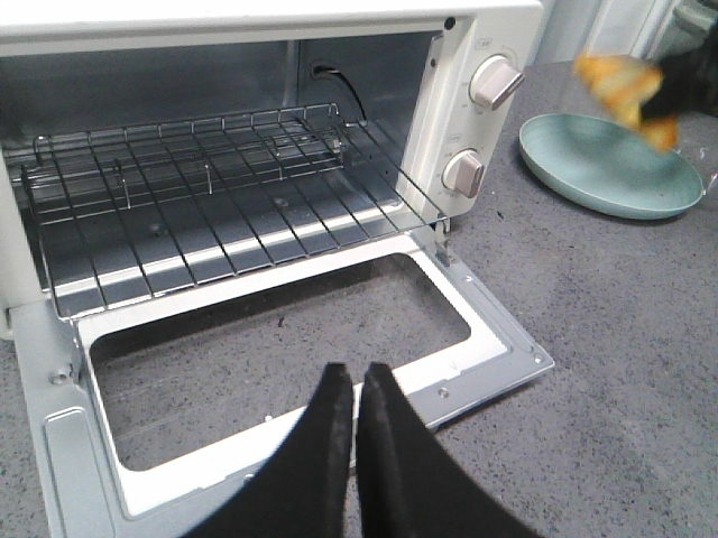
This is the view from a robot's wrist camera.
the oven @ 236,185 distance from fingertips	14.1 inches.
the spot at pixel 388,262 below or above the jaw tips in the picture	Above.
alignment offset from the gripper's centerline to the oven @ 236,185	Left: 3.7 inches, then down: 1.5 inches.
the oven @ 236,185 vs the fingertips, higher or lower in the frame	Higher.
